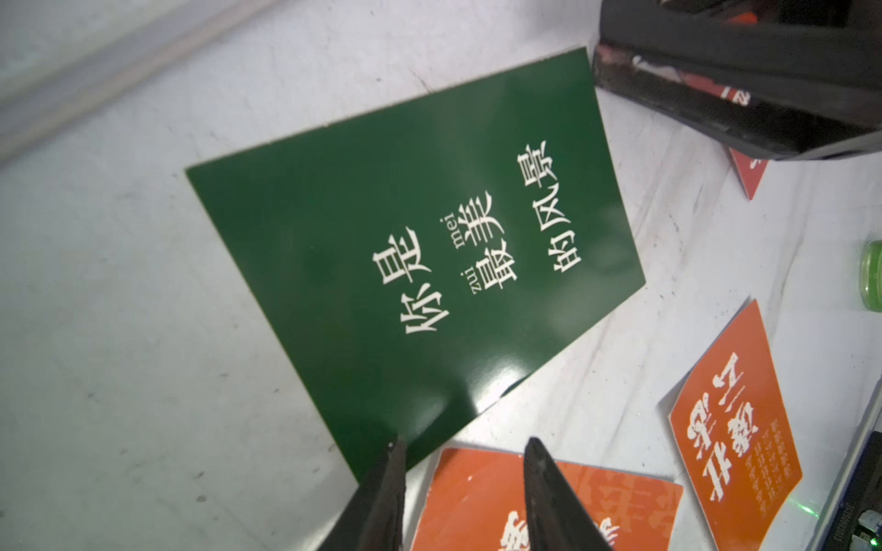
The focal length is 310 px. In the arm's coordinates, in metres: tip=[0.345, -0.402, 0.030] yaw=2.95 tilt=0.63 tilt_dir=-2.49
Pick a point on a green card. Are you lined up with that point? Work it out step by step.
Green card: at (424, 230)
Where the gripper would land if lowered vertically: (442, 435)
Error right in the image ≈ -0.006 m
Error up in the image ≈ 0.065 m
Image right, in the arm's axes = (cos(yaw), sin(yaw)) = (cos(2.95), sin(2.95)) = (-0.982, 0.190)
Image up, in the arm's axes = (-sin(yaw), cos(yaw)) = (-0.190, -0.982)
Move = error right × image right + error up × image up = -0.006 × (-0.982, 0.190) + 0.065 × (-0.190, -0.982) = (-0.006, -0.065) m
Target = tip + move = (0.345, -0.402) + (-0.006, -0.065) = (0.339, -0.467) m
Length of the move = √((-0.006)² + (-0.065)²) = 0.065 m
Lined up (within 0.02 m)? 0.065 ≥ 0.02, so no
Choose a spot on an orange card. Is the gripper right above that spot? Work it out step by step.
Orange card: at (730, 425)
Where the gripper would land if lowered vertically: (442, 435)
Error right in the image ≈ 0.185 m
Error up in the image ≈ -0.034 m, ignoring height (the point only appears above the landing spot because of the viewpoint)
Image right, in the arm's axes = (cos(yaw), sin(yaw)) = (cos(2.95), sin(2.95)) = (-0.982, 0.190)
Image up, in the arm's axes = (-sin(yaw), cos(yaw)) = (-0.190, -0.982)
Move = error right × image right + error up × image up = 0.185 × (-0.982, 0.190) + (-0.034) × (-0.190, -0.982) = (-0.175, 0.069) m
Target = tip + move = (0.345, -0.402) + (-0.175, 0.069) = (0.170, -0.333) m
Length of the move = √((-0.175)² + 0.069²) = 0.188 m
Lined up (within 0.02 m)? 0.188 ≥ 0.02, so no
